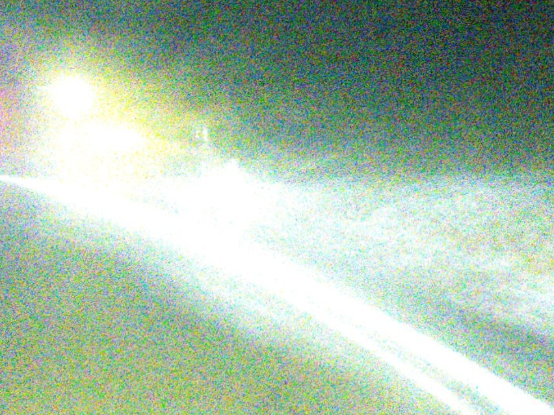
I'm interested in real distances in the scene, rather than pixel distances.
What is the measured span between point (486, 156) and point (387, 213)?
11.9 ft

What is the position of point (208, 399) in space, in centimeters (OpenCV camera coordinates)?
(-40, 111, 1301)

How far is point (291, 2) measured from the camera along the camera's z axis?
51390 mm

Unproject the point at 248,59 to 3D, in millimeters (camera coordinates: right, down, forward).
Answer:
(-669, -3425, 51720)

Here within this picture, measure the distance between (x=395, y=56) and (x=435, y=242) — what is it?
12.2 m

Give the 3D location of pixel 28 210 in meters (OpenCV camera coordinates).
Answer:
(-5.74, 0.08, 51.46)

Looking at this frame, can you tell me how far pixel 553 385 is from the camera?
13.2m

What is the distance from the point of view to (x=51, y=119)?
188 feet

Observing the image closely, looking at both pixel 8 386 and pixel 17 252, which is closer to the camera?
pixel 8 386

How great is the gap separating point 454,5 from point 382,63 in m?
1.65

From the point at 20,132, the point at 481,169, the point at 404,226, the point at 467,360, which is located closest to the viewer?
the point at 467,360

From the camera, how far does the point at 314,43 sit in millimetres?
51569

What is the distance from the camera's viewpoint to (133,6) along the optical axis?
2028 inches

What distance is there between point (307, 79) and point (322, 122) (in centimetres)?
397

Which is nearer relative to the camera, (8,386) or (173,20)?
(8,386)

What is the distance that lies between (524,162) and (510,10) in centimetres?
304

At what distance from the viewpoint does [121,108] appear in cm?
5161

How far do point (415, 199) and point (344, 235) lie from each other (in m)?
2.17

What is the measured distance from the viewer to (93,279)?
169 ft

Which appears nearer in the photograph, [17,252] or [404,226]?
[404,226]

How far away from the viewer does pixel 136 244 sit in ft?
169

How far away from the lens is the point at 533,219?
25.7 m

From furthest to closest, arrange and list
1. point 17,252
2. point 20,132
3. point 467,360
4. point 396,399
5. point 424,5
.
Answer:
point 20,132
point 17,252
point 424,5
point 467,360
point 396,399
